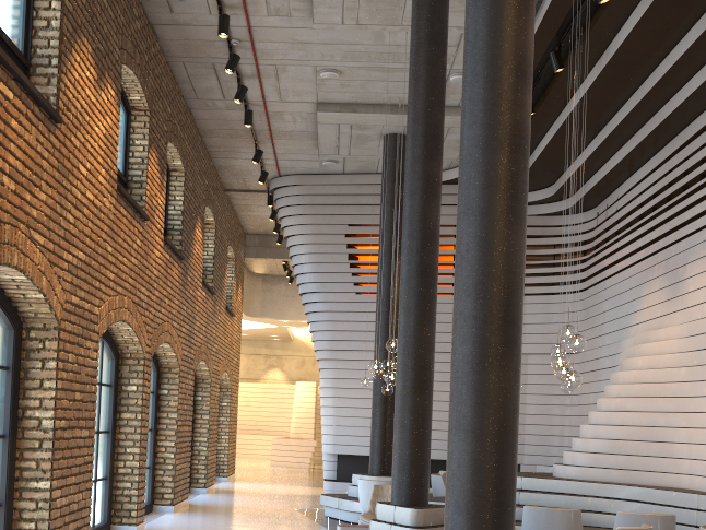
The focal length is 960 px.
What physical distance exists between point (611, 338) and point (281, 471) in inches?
576

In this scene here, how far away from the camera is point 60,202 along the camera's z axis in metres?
8.08

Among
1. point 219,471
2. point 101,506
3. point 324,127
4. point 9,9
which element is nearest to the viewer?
point 9,9

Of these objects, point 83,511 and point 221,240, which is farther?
point 221,240

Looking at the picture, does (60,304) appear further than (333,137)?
No

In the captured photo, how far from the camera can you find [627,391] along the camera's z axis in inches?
489

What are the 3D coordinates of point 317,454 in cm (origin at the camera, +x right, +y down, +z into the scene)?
(-134, 720, 3630)

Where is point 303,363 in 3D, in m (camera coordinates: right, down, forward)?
(-2.00, 3.95, 38.72)

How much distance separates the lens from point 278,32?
12.0m

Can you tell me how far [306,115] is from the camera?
15.1m

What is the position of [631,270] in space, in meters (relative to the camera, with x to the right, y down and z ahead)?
(3.98, 0.11, 14.26)

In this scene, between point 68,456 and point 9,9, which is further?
point 68,456

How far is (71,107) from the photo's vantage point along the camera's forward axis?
27.6 ft

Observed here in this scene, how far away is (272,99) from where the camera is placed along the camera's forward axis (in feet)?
47.3

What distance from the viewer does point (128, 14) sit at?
10.6 meters

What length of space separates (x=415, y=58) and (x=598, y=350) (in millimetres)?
7281

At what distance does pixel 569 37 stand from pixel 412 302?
4122 mm

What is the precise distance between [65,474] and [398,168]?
8.45m

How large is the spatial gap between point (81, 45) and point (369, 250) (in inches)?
397

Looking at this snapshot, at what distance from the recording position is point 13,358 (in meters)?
7.84

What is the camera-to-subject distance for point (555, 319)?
17282 mm

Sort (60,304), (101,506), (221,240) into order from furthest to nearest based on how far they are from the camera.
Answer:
(221,240) → (101,506) → (60,304)

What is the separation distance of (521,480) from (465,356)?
772 cm
